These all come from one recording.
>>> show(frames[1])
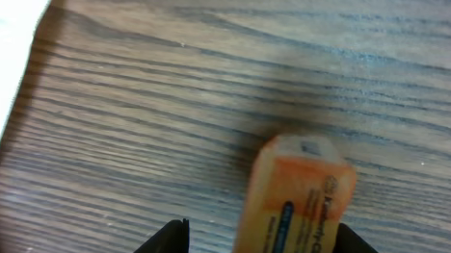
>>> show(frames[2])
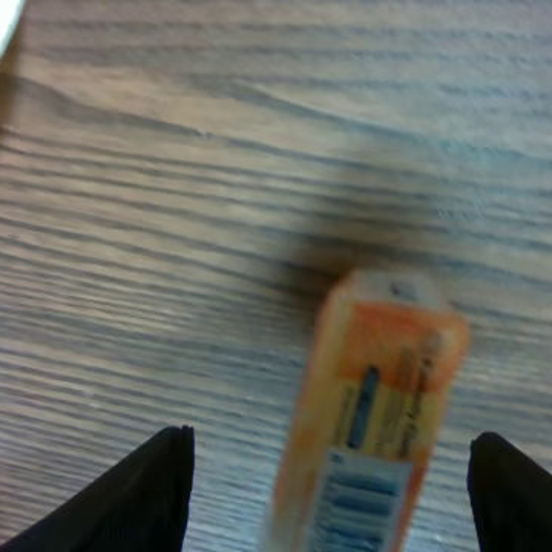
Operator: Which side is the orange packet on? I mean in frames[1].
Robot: right
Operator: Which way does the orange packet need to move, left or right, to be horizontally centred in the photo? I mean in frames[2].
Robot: left
